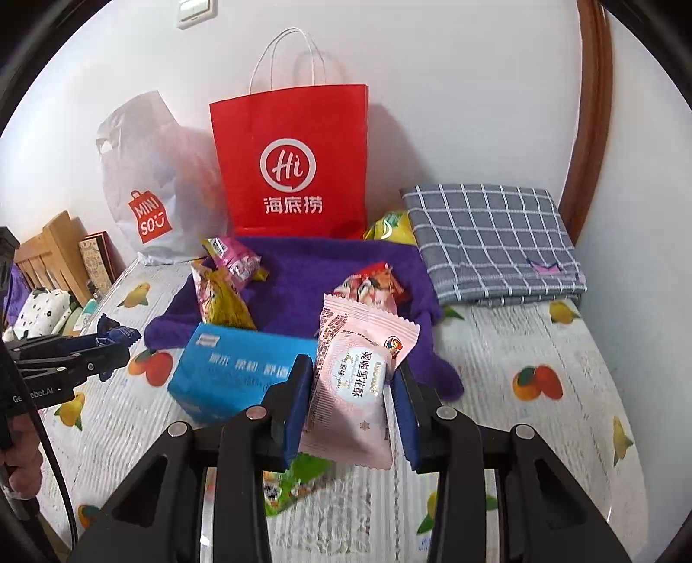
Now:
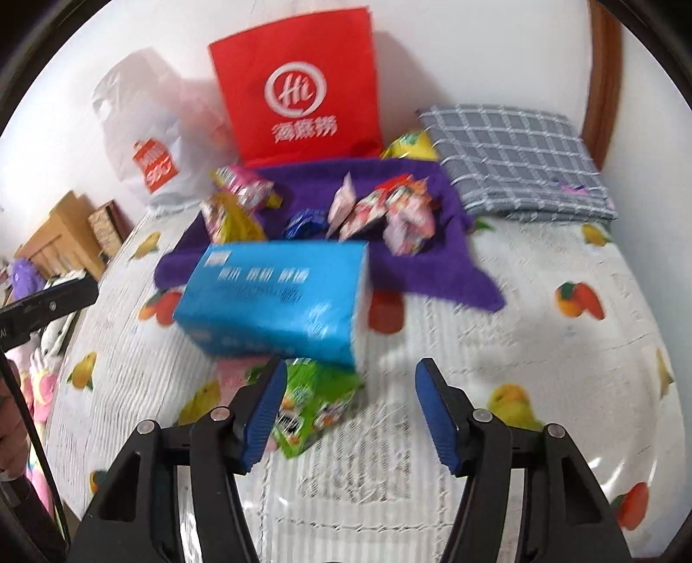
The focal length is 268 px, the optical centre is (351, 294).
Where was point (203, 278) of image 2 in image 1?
[196, 357]
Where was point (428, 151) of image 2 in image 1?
[408, 234]
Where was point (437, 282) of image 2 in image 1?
hidden
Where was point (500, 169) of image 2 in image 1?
[475, 254]
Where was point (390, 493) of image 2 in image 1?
[353, 547]
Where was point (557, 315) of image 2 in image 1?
[514, 399]
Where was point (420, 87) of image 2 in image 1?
[407, 163]
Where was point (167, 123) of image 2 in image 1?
[165, 177]
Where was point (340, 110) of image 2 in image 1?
[328, 190]
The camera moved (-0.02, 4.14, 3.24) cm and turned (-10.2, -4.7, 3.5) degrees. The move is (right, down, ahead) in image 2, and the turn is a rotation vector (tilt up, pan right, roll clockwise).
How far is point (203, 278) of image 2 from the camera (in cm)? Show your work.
In image 1: (196, 357)
Lens distortion: too large to triangulate
Depth by eye ≈ 20.3 cm
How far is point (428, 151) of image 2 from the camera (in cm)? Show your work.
In image 1: (408, 234)
Lens distortion: too large to triangulate
Depth by eye ≈ 34.5 cm
